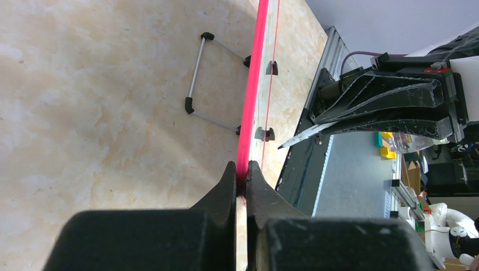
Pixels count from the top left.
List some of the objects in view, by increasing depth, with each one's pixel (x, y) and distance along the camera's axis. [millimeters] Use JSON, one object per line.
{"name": "yellow plastic block", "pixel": [384, 151], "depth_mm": 848}
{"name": "white plastic bag", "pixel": [439, 211], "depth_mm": 946}
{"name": "cardboard box", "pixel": [410, 175], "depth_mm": 1031}

